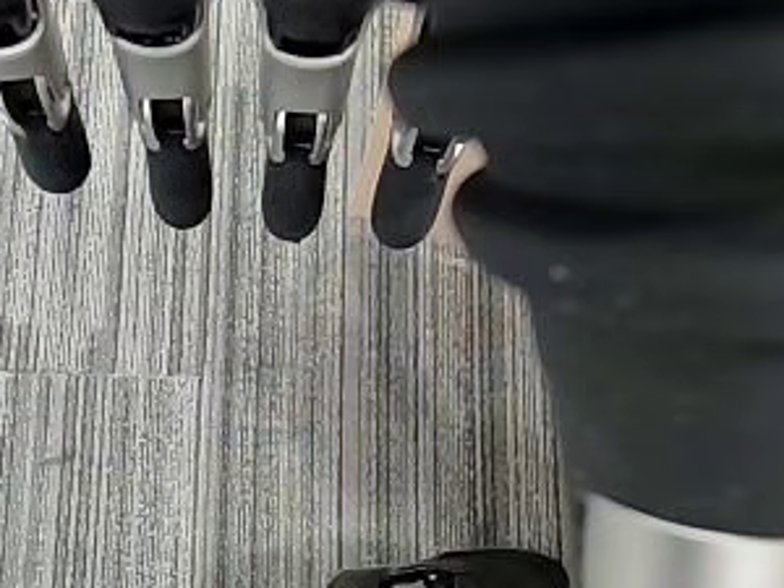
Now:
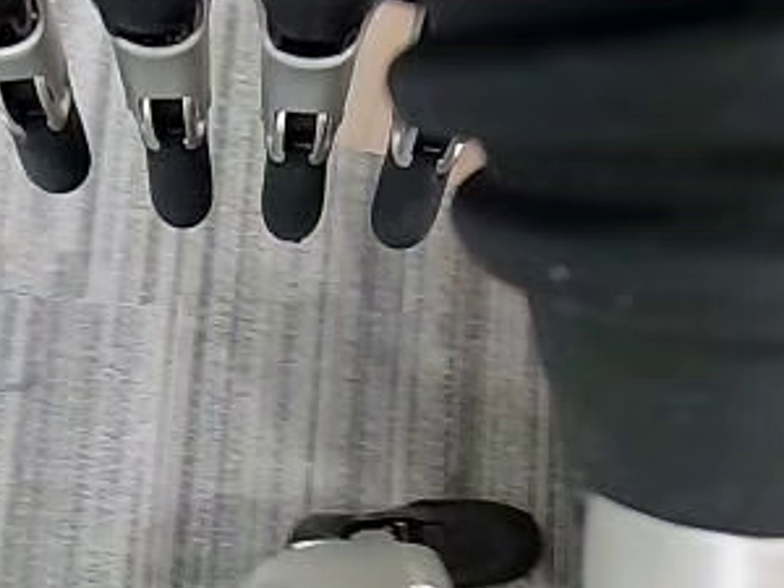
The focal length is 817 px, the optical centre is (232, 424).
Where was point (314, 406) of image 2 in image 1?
[342, 464]
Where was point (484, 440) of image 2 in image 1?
[508, 490]
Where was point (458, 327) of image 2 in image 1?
[475, 381]
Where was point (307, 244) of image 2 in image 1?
[326, 308]
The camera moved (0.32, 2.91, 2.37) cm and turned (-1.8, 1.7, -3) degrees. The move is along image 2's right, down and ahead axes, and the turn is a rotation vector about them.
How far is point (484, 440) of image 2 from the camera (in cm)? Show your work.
Match in image 1: (508, 490)
Lens distortion: small
With the camera's turn undone = (508, 490) rotated by (1.8, -1.7, 3) degrees = (478, 477)
Disparity in y = 477 - 440 = 37 px
Pixels from centre = 477 - 424 = 53 px
Depth = (focal length × move down - pixels from centre × move ahead) / disparity = (817 × 2.91 - 53 × 2.37) / 37 = (2377.47 - 125.61) / 37 = 2251.86 / 37 = 60.9 cm
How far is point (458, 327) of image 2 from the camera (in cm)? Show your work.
Match in image 1: (475, 381)
Lens distortion: small
With the camera's turn undone = (475, 381) rotated by (1.8, -1.7, 3) degrees = (452, 368)
Disparity in y = 368 - 327 = 41 px
Pixels from centre = 368 - 424 = -56 px
Depth = (focal length × move down - pixels from centre × move ahead) / disparity = (817 × 2.91 - (-56) × 2.37) / 41 = (2377.47 - (-132.72)) / 41 = 2510.19 / 41 = 61.2 cm
